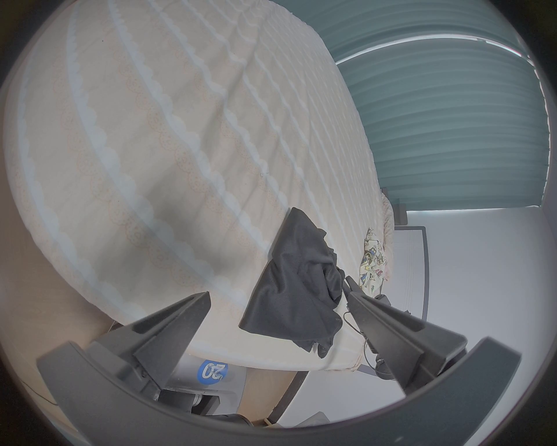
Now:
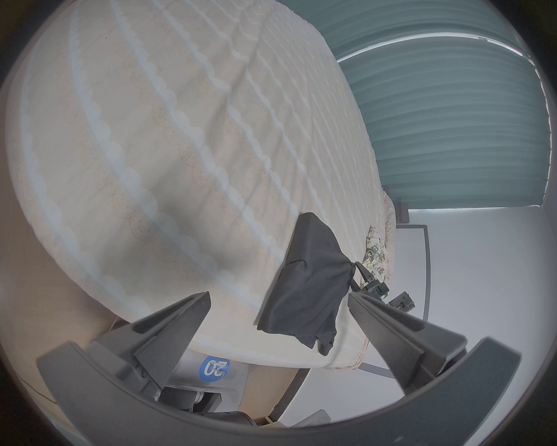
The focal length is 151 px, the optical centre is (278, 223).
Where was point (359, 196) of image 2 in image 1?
[357, 199]
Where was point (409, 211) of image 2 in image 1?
[407, 212]
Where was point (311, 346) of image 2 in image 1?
[308, 349]
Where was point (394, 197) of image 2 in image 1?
[392, 199]
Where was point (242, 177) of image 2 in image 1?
[239, 182]
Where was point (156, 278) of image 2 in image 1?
[153, 285]
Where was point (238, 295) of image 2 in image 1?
[235, 300]
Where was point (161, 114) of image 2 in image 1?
[157, 119]
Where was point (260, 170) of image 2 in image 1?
[256, 175]
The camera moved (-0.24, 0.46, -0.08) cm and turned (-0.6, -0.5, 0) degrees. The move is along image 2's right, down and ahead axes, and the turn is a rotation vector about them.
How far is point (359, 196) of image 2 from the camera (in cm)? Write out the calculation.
Match in image 1: (357, 199)
Lens distortion: too large to triangulate
Depth ≈ 57.5 cm
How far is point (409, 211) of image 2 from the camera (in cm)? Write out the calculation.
Match in image 1: (407, 212)
Lens distortion: too large to triangulate
Depth ≈ 153.5 cm
